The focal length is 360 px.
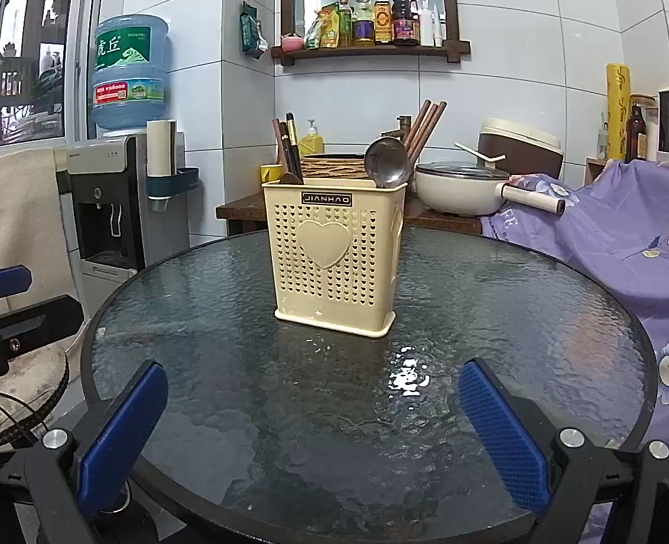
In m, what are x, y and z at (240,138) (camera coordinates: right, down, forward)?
(-0.327, -0.471, 1.192)

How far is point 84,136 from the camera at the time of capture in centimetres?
104.3

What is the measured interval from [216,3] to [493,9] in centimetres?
102.1

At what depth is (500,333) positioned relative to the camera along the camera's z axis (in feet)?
1.255

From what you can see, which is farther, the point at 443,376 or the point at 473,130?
the point at 473,130

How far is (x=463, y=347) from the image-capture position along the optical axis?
363mm

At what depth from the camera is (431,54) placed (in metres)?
1.152

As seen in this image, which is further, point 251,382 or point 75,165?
point 75,165

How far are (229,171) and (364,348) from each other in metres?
0.966

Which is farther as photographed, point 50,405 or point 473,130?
point 473,130

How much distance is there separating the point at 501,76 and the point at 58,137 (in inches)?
64.65

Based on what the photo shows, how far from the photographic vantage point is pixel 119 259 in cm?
103.3

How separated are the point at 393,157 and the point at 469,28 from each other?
117.5 centimetres

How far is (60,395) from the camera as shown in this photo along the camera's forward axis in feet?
1.393

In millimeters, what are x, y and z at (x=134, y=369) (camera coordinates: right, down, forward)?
(-192, 98, 307)

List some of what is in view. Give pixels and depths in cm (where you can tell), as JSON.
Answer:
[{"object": "water dispenser", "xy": [117, 206]}, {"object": "round glass table", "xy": [372, 407]}, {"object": "cream perforated utensil holder", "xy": [334, 259], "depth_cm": 36.8}, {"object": "white pot", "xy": [460, 185], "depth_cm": 89.6}, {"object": "metal spoon", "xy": [387, 162], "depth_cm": 36.4}]

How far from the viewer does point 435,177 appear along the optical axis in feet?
3.053

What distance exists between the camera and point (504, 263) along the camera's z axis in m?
0.610
